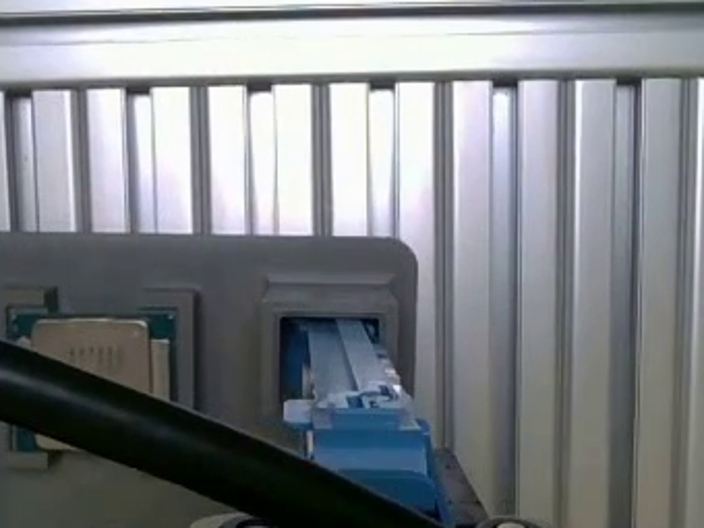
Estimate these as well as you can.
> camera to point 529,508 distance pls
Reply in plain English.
The camera is 0.281m from point 529,508.
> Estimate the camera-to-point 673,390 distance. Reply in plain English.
I'd say 0.281m.
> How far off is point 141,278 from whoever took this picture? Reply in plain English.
Somewhere near 0.259m.
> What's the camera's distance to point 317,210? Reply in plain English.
0.270m, roughly.
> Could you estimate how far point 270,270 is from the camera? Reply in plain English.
Depth: 0.262m.
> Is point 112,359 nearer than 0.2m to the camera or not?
nope
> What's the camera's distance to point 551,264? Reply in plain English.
Estimated at 0.276m.
